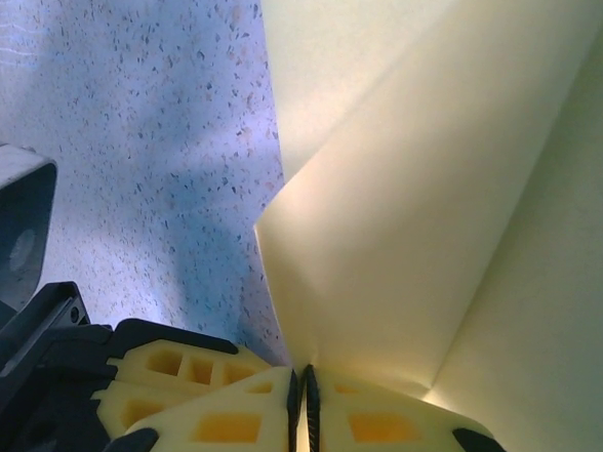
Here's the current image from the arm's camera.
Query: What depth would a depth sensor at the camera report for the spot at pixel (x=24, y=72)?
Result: 324 mm
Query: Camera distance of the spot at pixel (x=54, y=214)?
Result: 345 mm
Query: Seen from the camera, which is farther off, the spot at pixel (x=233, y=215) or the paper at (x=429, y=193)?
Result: The spot at pixel (x=233, y=215)
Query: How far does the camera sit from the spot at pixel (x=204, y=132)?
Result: 142 mm
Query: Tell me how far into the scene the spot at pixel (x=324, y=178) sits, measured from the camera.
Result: 103 mm
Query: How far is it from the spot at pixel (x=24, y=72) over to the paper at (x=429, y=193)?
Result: 368 mm
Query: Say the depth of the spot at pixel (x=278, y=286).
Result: 121 mm
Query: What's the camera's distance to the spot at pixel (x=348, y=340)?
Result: 103 mm
